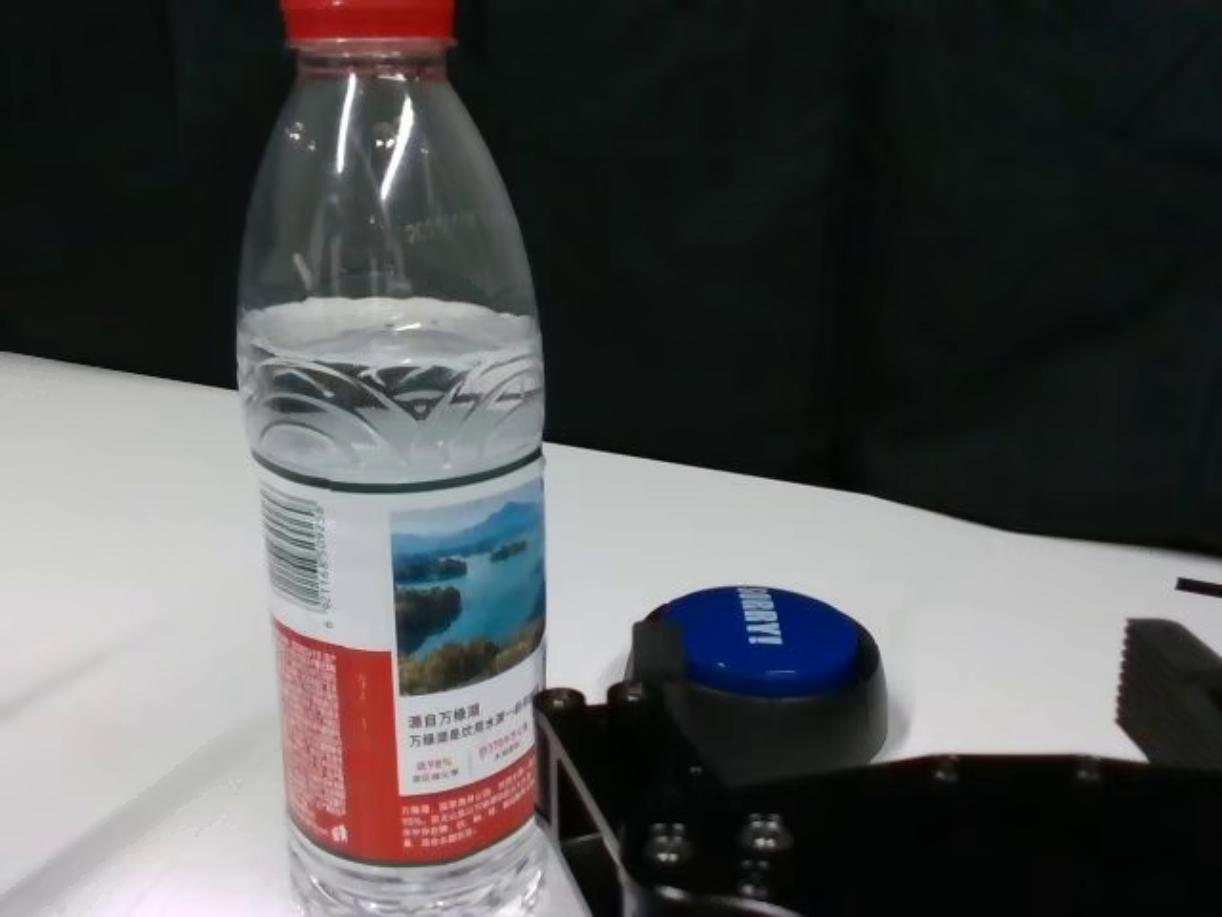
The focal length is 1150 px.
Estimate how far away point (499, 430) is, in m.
0.23
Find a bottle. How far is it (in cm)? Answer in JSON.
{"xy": [392, 499], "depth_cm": 22.6}
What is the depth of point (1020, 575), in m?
0.51
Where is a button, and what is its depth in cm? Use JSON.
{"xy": [764, 669], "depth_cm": 34.7}
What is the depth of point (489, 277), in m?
0.23
